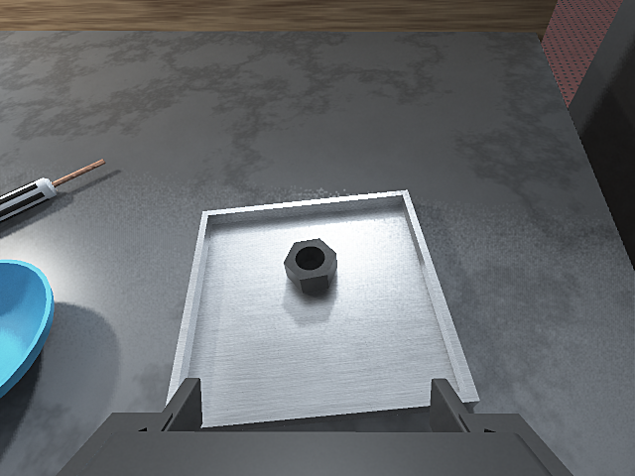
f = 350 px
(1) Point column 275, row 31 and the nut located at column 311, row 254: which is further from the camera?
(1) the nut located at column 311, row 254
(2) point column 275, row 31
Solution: 2
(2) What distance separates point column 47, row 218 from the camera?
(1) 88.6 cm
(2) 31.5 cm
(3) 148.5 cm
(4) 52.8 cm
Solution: 2
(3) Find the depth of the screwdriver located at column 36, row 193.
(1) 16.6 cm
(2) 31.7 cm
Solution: 2
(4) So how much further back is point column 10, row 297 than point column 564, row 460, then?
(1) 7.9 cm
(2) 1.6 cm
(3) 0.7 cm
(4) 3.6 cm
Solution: 1
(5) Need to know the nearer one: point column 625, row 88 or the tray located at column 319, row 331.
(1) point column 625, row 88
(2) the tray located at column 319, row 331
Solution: 2
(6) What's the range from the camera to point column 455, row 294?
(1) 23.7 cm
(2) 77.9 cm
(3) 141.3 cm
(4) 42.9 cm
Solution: 1
